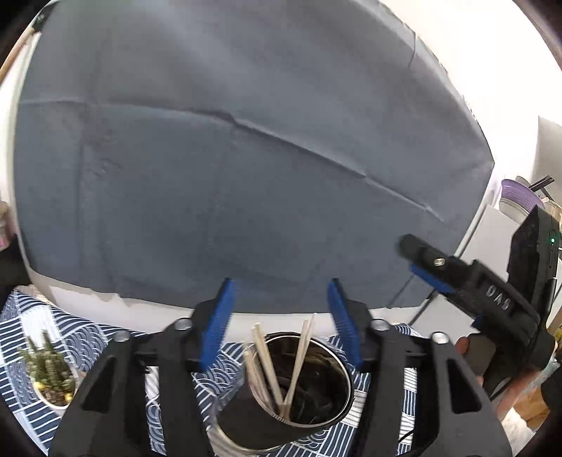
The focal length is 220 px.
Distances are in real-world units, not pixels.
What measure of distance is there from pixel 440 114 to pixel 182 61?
43.9 centimetres

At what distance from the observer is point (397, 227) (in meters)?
0.389

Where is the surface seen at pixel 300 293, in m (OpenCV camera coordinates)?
(0.038, 0.121, 0.396)

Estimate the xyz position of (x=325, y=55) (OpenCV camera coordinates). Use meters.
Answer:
(0.057, -0.219, 0.204)

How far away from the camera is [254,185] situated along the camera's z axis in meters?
0.267

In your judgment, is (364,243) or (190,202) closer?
(190,202)

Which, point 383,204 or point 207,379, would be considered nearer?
point 207,379

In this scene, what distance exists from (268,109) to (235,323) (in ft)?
1.155

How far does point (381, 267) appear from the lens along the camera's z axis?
43.8 centimetres

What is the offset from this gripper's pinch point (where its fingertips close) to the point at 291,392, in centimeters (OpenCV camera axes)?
(1.2, 13.5, 4.7)

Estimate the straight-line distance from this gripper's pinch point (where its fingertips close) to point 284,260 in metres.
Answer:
0.212

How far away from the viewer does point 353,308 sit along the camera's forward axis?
0.088 m

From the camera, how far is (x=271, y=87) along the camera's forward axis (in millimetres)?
211

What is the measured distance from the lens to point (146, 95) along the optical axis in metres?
0.173

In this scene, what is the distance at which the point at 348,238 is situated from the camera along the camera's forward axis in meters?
0.360

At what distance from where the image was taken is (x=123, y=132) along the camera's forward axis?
184 millimetres

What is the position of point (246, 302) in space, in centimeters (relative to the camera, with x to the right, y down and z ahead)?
(-6.1, 13.1, 36.9)

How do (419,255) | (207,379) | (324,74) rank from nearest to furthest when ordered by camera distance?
1. (419,255)
2. (324,74)
3. (207,379)

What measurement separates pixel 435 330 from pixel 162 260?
93.5 cm

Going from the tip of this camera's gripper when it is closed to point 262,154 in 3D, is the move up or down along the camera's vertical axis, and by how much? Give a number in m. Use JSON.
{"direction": "up", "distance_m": 0.124}

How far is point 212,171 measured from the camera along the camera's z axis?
0.794 feet

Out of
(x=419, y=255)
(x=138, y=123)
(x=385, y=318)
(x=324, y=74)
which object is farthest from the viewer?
(x=385, y=318)

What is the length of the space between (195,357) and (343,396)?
6.45 inches

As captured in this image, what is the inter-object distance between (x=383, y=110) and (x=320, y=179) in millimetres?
148

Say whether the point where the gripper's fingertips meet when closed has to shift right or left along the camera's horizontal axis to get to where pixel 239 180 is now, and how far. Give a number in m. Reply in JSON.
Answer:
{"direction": "left", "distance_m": 0.050}

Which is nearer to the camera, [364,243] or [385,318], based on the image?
[364,243]

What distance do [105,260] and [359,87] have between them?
17.67 inches
